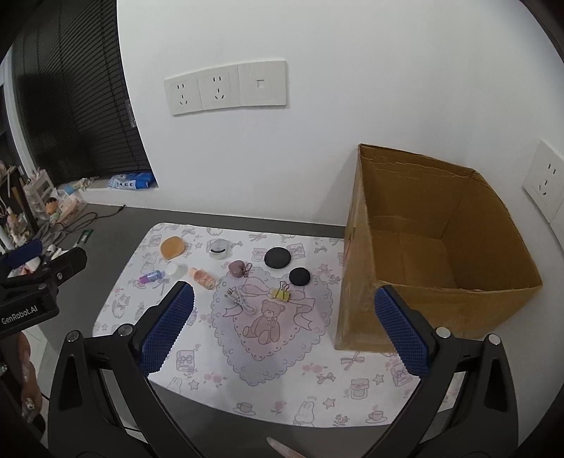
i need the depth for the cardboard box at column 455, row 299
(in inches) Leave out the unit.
6.0
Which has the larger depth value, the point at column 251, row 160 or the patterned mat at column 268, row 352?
point at column 251, row 160
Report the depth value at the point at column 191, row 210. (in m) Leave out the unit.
0.589
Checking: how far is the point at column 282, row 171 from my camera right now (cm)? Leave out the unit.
45.2
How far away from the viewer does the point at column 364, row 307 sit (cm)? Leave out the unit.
19.4
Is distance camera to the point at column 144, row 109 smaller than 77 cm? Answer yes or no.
yes
